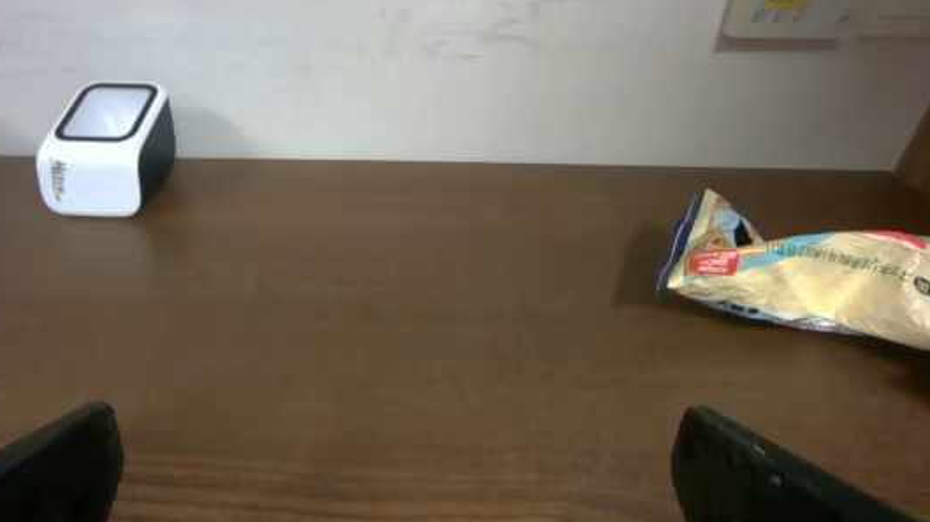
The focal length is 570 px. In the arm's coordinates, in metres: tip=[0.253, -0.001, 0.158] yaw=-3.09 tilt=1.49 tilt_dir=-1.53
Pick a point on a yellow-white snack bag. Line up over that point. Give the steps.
Yellow-white snack bag: pixel (858, 282)
Spot straight below the gripper: below the image
Gap right in the image ≈ 0.292 m
Gap up in the image ≈ 0.225 m
Image right, in the arm's axes = (cos(yaw), sin(yaw)) = (cos(-3.09), sin(-3.09)) = (-0.999, -0.052)
Image up, in the arm's axes = (-sin(yaw), cos(yaw)) = (0.052, -0.999)
Move = gap right × image right + gap up × image up = 0.292 × (-0.999, -0.052) + 0.225 × (0.052, -0.999) = (-0.280, -0.240) m
New position = tip + move = (0.253, -0.001) + (-0.280, -0.240) = (-0.027, -0.241) m
Distance to move = √((-0.280)² + (-0.240)²) = 0.369 m
Lined up before the move (within 0.02 m)? 0.369 ≥ 0.02, so no
